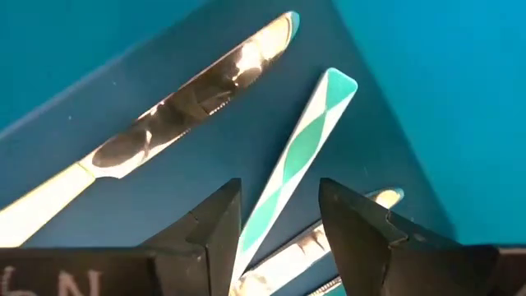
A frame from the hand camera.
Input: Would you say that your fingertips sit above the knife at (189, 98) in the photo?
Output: No
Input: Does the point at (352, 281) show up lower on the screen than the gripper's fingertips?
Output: Yes
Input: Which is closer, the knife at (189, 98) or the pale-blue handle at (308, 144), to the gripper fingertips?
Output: The pale-blue handle
